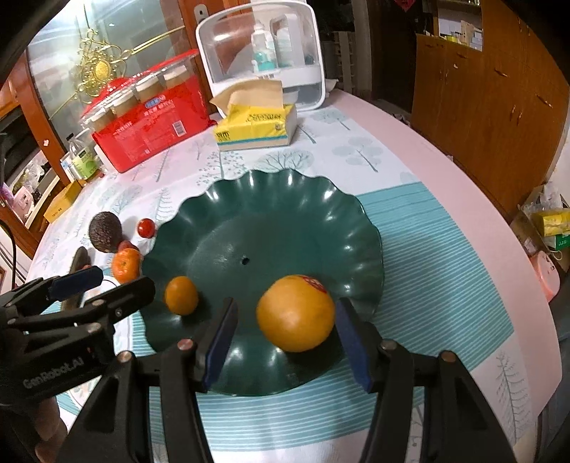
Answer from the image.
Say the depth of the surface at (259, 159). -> About 32.5 cm.
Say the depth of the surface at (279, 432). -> About 11.9 cm.
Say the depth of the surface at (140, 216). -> About 29.8 cm.
